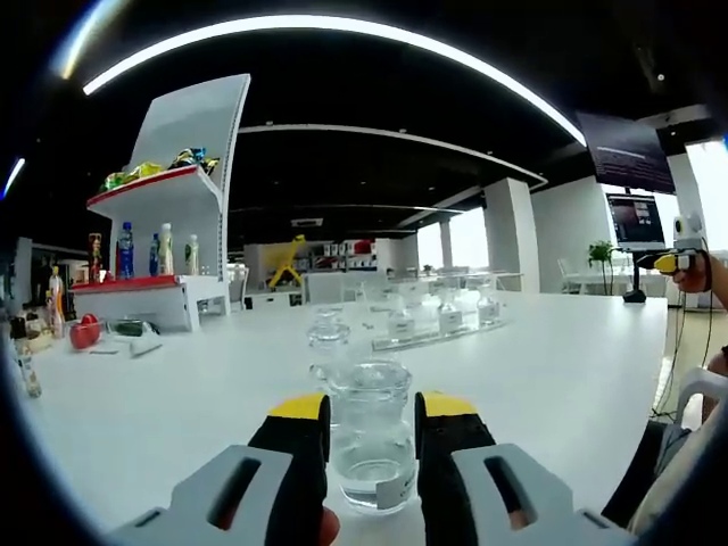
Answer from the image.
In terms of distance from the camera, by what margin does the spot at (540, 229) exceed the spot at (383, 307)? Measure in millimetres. Depth difference is 4029 mm.
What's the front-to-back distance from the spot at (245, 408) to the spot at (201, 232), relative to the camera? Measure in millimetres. 628 mm farther.
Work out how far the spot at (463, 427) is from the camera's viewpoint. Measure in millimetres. The camera is 65 mm from the spot at (463, 427).
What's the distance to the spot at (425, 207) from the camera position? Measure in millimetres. It's about 5527 mm away.
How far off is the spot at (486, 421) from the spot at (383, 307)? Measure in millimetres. They're about 301 mm apart.
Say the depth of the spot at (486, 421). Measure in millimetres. It's roughly 168 mm from the lens.
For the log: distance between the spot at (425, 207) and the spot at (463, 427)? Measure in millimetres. Looks like 5862 mm.
